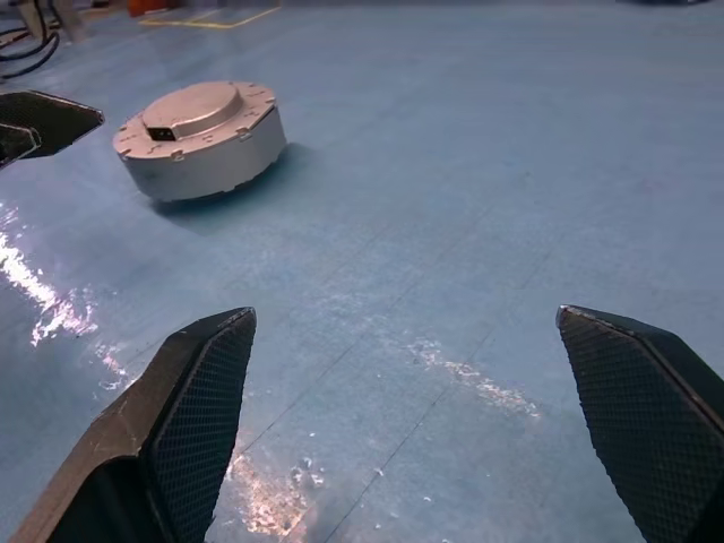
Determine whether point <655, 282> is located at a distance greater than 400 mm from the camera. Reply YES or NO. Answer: NO
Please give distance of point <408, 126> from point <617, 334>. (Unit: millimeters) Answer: 273 mm
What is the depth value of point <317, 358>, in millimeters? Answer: 182 mm
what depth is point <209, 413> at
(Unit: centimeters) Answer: 7.5 cm
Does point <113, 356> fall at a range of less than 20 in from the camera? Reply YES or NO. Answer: YES
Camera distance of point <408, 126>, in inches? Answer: 12.9 in
